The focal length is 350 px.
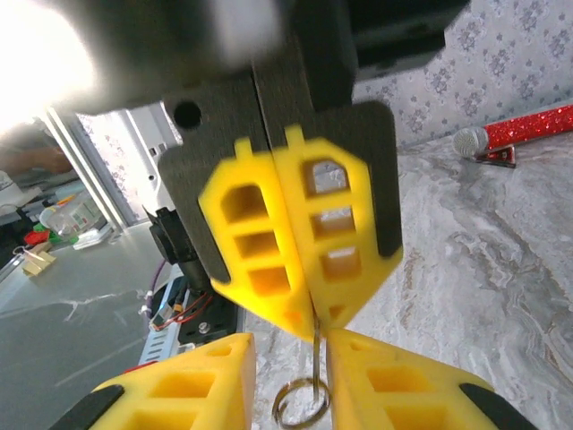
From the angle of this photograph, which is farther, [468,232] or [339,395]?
[468,232]

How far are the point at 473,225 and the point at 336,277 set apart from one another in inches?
16.02

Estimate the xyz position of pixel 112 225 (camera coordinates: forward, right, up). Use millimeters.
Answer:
(747, -377, -21)

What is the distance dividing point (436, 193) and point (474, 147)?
11.1 cm

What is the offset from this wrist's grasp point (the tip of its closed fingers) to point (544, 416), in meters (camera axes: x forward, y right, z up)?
(0.149, 0.178, -0.105)

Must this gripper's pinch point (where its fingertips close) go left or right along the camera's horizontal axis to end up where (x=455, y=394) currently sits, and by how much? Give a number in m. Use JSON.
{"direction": "right", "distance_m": 0.028}

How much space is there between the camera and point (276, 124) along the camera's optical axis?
72 millimetres

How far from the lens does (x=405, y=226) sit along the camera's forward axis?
1.563ft

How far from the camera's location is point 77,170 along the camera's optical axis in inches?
27.07

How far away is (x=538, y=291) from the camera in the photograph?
0.327m

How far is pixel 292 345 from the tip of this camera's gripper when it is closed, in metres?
0.285

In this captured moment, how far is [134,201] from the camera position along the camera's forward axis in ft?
2.482

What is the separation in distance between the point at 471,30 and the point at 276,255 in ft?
2.460

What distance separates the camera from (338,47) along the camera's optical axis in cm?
6.6

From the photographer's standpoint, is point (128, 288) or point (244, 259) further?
point (128, 288)

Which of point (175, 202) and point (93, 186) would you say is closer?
point (175, 202)

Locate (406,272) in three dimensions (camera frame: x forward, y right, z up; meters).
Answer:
(0.400, 0.136, -0.066)

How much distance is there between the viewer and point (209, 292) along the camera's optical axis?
45.7 centimetres

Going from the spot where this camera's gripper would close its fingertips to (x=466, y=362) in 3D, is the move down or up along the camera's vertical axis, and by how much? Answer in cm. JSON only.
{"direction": "down", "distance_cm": 8.8}

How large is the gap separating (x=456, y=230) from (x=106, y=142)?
2.131 feet

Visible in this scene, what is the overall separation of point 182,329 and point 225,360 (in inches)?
14.98

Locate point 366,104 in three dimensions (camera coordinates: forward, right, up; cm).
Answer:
(6.9, 1.6, 2.2)

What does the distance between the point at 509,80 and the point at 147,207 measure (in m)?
0.728

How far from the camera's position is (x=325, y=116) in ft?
0.232

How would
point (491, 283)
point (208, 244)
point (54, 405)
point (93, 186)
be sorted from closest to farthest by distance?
point (208, 244), point (491, 283), point (54, 405), point (93, 186)

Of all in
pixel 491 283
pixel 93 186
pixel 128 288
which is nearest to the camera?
pixel 491 283

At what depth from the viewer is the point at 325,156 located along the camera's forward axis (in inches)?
2.94
